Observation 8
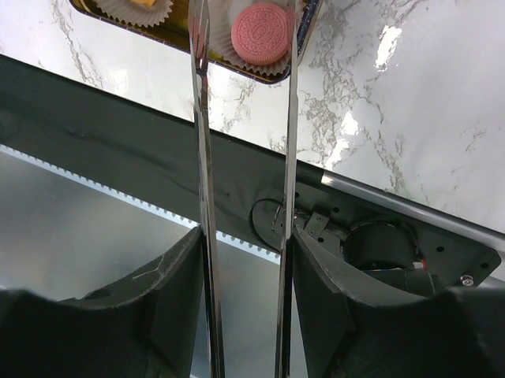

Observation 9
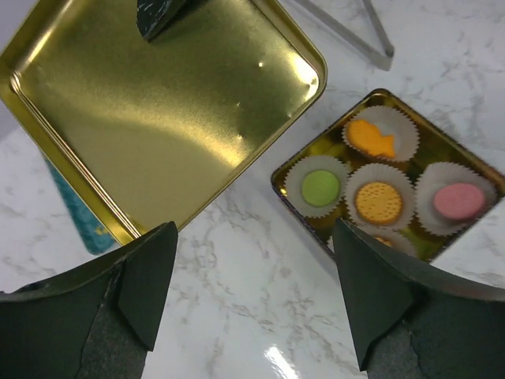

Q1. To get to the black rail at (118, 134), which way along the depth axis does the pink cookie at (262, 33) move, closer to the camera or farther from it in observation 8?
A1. Farther

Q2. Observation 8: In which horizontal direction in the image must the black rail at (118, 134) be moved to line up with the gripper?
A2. Right

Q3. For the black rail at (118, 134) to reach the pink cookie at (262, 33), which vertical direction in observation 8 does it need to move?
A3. Up

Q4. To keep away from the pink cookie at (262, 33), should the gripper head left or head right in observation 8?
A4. Left

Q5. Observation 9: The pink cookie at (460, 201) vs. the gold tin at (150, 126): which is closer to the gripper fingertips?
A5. The gold tin

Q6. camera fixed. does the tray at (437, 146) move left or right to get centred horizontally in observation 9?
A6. Left

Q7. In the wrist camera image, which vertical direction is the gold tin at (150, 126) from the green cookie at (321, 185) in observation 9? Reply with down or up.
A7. Up

